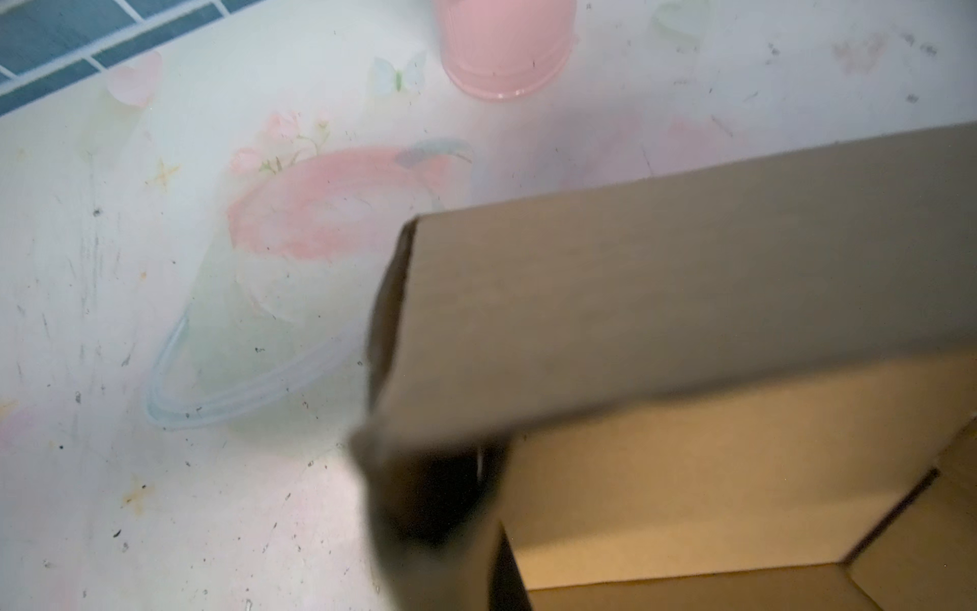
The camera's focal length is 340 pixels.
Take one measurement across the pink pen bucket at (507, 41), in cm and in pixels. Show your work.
Physical size ≈ 8.5 cm
Edges: (441, 49), (571, 49)
Apparent size = 571 - 441 = 130 px
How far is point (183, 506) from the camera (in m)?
0.222
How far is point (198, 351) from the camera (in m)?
0.240
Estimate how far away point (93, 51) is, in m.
0.298
